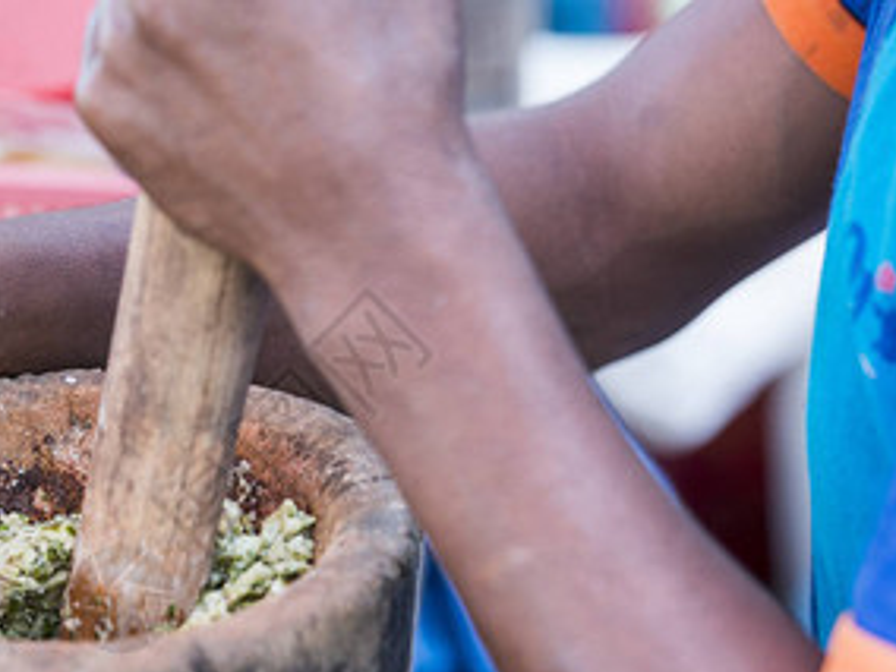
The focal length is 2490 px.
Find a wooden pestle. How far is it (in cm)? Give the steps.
Pixel: (162, 430)
Edge pixels: (124, 635), (200, 241)
Size in the image = sqrt((200 - 124)^2 + (635 - 241)^2) = 401 px
Physical size ≈ 11.4 cm
Depth = focal length * physical size / size in the image = 2490 * 11.4 / 401 = 70.8 cm
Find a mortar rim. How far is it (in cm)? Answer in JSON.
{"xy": [48, 664], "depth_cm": 66.0}
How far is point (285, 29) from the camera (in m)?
0.638
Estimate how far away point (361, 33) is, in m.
0.640
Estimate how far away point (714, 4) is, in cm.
86.3
